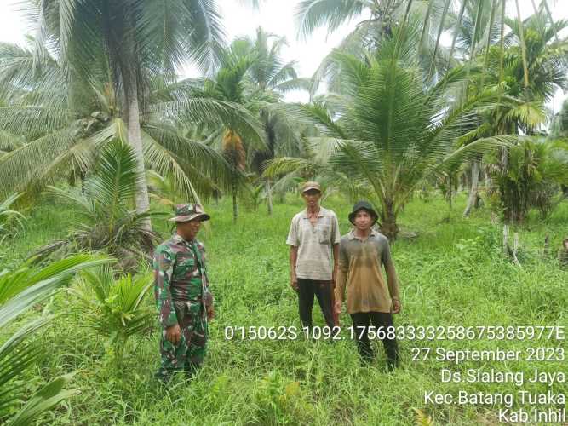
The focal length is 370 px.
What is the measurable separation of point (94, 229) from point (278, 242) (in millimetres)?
3550

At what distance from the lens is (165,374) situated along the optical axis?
2.71 meters

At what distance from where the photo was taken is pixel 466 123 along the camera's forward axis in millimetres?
6926

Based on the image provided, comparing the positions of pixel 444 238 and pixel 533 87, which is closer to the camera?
pixel 444 238

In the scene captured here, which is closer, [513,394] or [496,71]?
[513,394]

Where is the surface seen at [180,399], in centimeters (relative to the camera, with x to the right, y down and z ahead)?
(-70, 125, 250)

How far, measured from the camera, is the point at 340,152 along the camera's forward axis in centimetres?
716

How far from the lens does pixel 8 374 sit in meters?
1.73

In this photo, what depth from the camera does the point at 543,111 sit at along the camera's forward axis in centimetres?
805

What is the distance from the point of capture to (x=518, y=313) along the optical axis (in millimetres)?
4000

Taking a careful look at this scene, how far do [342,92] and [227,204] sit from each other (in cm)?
1353

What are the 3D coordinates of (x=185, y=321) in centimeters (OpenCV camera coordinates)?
(-72, 79, 271)

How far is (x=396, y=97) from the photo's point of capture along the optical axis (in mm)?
6516

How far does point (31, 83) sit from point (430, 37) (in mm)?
10509

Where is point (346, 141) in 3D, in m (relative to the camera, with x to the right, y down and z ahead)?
(1.14, -1.32, 6.84)

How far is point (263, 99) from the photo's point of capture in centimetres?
1409

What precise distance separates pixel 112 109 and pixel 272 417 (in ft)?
30.3

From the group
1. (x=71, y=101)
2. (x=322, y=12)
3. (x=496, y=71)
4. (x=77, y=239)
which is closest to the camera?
(x=77, y=239)

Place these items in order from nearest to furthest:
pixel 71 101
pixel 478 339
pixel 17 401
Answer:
pixel 17 401
pixel 478 339
pixel 71 101

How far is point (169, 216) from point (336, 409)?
15.3ft

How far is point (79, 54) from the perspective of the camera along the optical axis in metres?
6.45

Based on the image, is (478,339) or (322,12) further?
(322,12)

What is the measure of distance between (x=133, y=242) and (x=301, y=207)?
1280 cm
